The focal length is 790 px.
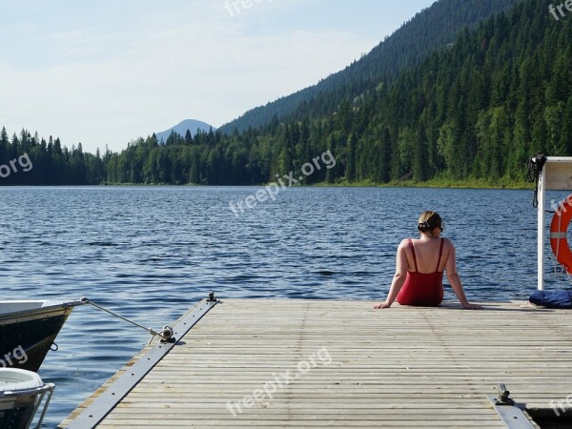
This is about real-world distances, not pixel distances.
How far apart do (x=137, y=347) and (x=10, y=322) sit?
9.98 ft

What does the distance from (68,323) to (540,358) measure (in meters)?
8.31

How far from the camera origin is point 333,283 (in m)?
19.3

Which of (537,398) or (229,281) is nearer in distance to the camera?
(537,398)

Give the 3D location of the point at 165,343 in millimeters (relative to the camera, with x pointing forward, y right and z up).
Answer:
(7417, -1124, -1205)

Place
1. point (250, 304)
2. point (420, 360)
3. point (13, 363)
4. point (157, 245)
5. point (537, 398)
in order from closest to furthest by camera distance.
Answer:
1. point (537, 398)
2. point (420, 360)
3. point (13, 363)
4. point (250, 304)
5. point (157, 245)

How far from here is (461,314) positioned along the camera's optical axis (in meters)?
9.08

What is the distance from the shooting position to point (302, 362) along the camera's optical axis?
6.67 metres

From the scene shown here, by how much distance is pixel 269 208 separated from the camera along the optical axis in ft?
220

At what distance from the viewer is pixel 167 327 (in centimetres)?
747

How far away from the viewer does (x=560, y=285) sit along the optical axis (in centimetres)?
1833

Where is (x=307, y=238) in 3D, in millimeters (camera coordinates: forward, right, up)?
(32863, 891, -1009)

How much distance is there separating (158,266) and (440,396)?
1775 centimetres

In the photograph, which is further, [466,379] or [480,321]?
[480,321]

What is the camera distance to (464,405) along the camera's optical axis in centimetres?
541

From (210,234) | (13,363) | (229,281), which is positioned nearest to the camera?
(13,363)

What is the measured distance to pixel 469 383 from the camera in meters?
5.96

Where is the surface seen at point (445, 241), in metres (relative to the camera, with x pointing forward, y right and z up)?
(8.86, 1.79, -0.31)

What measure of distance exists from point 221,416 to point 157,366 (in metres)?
1.48

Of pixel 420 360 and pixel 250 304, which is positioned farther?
pixel 250 304

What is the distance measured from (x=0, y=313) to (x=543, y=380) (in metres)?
5.43

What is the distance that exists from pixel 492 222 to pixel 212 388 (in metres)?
39.0

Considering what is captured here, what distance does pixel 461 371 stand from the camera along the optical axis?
6350mm
